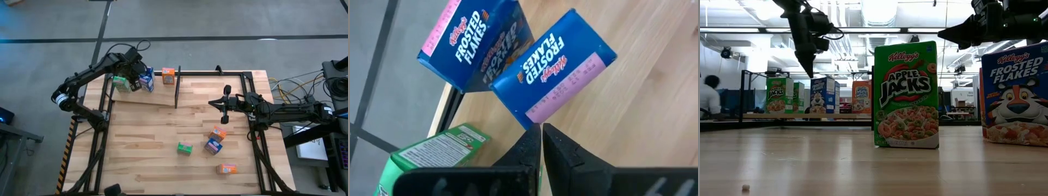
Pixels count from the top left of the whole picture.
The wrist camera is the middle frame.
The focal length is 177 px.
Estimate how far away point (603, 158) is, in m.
0.266
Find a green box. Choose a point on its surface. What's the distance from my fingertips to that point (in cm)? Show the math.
Where the fingertips would meet: pixel (542, 130), depth ≈ 11.0 cm
Green box: pixel (437, 152), depth ≈ 15.6 cm
Ahead = object depth - fingertip depth = 15.6 - 11.0 = 4.6 cm
Right of the fingertips ≈ -8.9 cm
Down from the fingertips ≈ 2.8 cm
Distance = sqrt(ahead^2 + right^2 + down^2) = sqrt(4.6^2 + (-8.9)^2 + 2.8^2) = 10.4 cm
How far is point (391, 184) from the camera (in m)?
0.129
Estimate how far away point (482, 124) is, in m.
0.245
